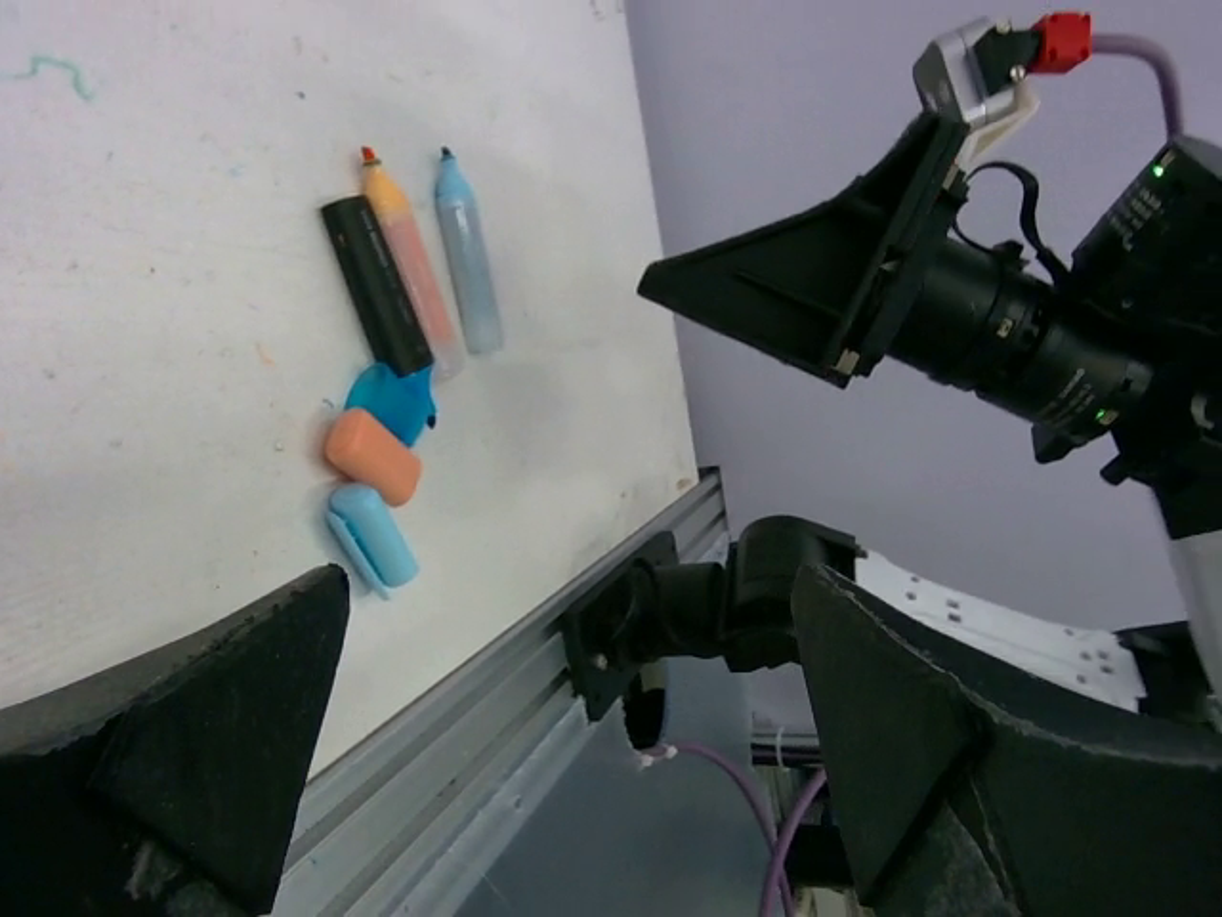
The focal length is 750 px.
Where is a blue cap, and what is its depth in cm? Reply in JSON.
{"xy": [358, 514], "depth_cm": 27.2}
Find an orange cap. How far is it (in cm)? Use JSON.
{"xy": [363, 447], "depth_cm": 27.8}
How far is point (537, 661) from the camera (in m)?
0.40
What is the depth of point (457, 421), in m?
0.36
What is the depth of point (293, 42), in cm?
28.7
